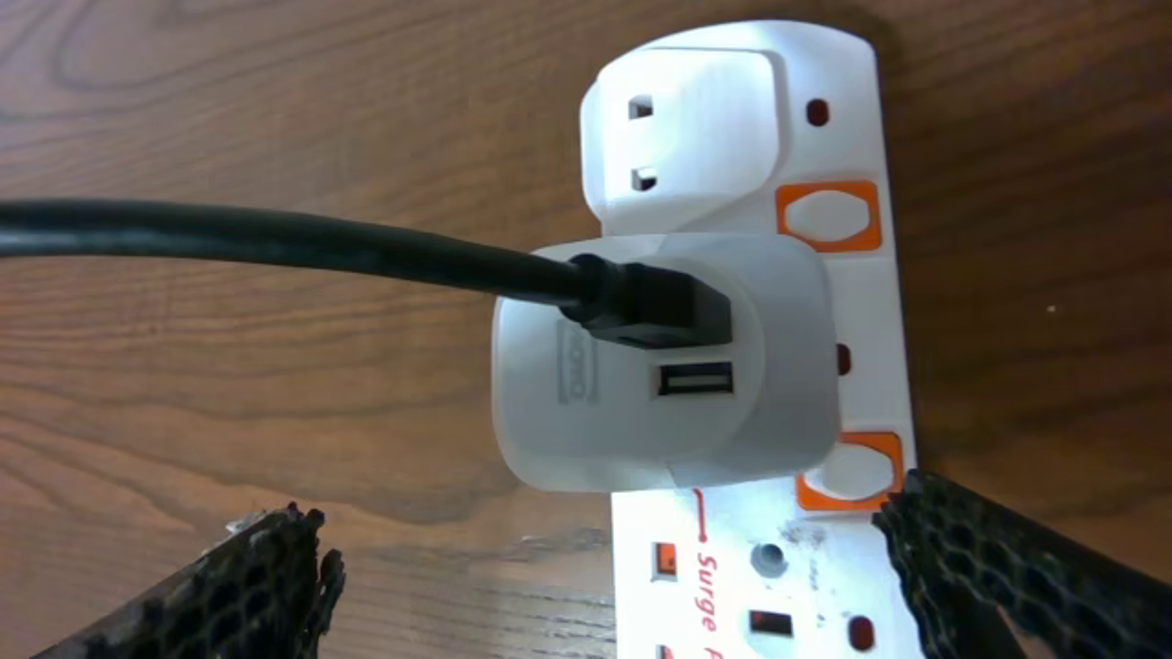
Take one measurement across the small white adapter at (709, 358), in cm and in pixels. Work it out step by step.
True size ≈ 6.6 cm
Edge pixels: (493, 371), (834, 351)
Size in the image = √((834 − 493)² + (371 − 351)²) = 342 px
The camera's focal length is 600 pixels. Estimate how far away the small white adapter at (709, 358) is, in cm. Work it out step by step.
Distance from the camera = focal length × true size ÷ size in the image = 600 × 6.6 ÷ 342 = 11.6 cm
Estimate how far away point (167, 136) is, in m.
0.28
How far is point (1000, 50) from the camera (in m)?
0.14
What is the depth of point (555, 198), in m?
0.19
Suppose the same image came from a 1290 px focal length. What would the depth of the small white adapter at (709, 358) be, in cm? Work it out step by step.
Distance from the camera = focal length × true size ÷ size in the image = 1290 × 6.6 ÷ 342 = 24.9 cm
